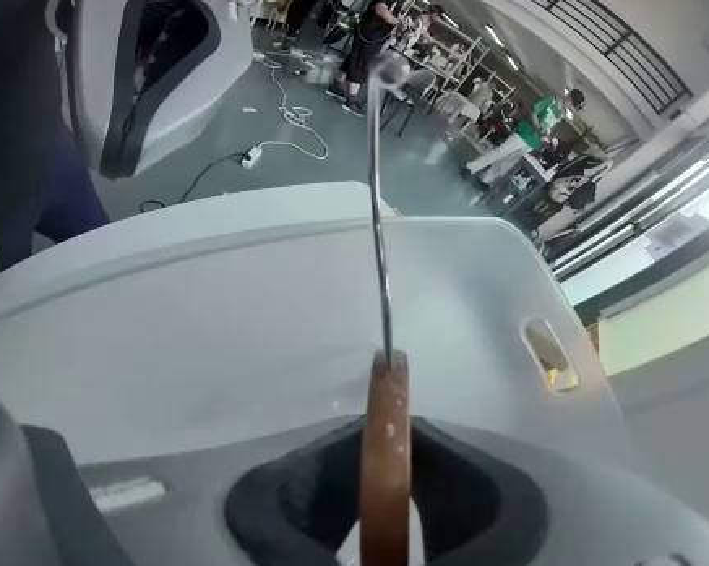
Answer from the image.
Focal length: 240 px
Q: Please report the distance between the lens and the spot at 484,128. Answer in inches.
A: About 146.2 inches from the camera.
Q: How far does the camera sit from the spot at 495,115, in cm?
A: I'd say 349.9 centimetres.
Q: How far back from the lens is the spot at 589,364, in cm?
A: Approximately 15.6 centimetres.
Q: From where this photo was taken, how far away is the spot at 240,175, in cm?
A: Depth: 139.1 centimetres.
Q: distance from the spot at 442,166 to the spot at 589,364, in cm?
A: 309.2 centimetres
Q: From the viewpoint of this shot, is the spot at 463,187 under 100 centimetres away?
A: no
